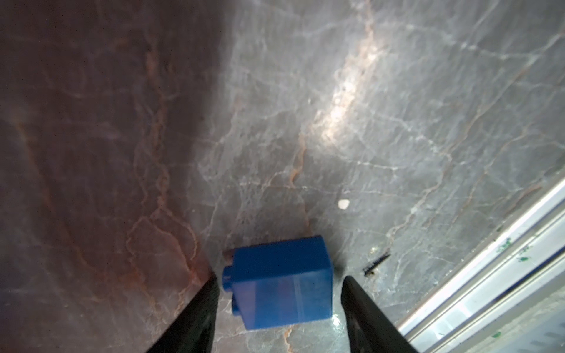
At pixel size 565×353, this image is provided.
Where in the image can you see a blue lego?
[279,284]

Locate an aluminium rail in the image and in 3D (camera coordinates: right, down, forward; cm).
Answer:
(489, 259), at (10.7, 4.1, 10.2)

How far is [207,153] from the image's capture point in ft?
0.21

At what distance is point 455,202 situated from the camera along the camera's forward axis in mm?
83

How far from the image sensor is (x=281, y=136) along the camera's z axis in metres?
0.07

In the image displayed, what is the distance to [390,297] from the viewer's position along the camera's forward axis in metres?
0.11

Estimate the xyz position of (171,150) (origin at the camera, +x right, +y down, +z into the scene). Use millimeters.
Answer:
(-35, -7, 64)

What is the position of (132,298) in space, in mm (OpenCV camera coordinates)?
(-71, 55, 95)

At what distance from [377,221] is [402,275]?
0.04 meters

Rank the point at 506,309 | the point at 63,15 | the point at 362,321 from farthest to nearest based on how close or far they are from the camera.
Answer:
the point at 506,309
the point at 362,321
the point at 63,15

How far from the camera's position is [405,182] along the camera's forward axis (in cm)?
7.7

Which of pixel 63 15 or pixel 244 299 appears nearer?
pixel 63 15

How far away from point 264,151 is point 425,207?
0.233 feet

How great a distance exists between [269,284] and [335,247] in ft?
0.11

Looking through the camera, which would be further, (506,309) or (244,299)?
(506,309)

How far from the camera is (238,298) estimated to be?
76mm

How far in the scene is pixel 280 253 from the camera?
80 millimetres

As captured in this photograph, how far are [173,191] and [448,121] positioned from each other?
0.321ft

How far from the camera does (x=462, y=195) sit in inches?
3.21
